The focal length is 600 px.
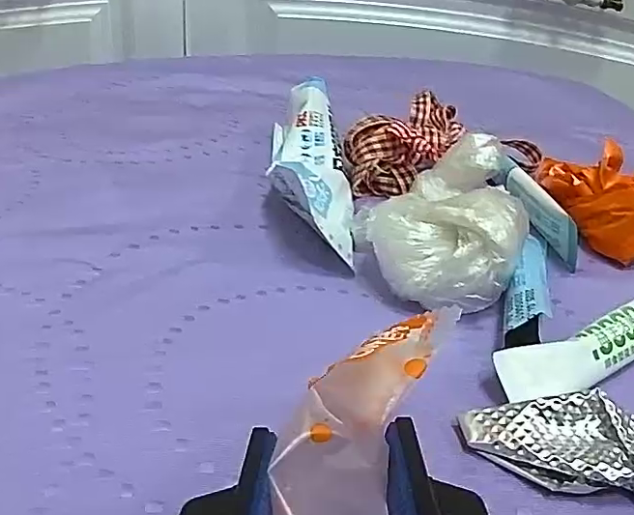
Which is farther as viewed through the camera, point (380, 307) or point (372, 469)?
point (380, 307)

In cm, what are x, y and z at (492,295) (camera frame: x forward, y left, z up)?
(18.9, -5.8, -1.2)

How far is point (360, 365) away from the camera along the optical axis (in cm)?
11.9

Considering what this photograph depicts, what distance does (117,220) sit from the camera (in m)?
0.239

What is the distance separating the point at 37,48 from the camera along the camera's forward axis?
576mm

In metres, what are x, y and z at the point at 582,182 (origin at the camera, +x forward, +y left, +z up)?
(0.235, -0.113, 0.034)

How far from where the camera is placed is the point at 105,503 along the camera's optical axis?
12.9 cm

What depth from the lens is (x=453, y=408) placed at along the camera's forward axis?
16.3 centimetres

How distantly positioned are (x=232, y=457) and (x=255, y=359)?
0.037m

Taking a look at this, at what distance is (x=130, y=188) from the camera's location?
26.2 cm

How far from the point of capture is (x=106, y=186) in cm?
26.4

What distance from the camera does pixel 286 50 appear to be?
0.596 metres

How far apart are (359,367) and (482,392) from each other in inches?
2.60

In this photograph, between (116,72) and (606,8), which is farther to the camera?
(606,8)

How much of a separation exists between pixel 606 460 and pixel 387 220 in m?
0.103

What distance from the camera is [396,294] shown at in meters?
0.198

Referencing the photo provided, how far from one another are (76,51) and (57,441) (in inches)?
21.62

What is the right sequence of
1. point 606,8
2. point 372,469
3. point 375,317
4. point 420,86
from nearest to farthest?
point 372,469
point 375,317
point 420,86
point 606,8

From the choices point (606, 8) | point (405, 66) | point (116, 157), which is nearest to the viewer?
point (116, 157)

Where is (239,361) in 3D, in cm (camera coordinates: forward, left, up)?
(17.4, 2.3, -3.1)

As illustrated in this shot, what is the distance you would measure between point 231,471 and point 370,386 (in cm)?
5.0

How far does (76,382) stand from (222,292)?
0.198 feet

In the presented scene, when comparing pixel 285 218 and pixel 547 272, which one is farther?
pixel 285 218
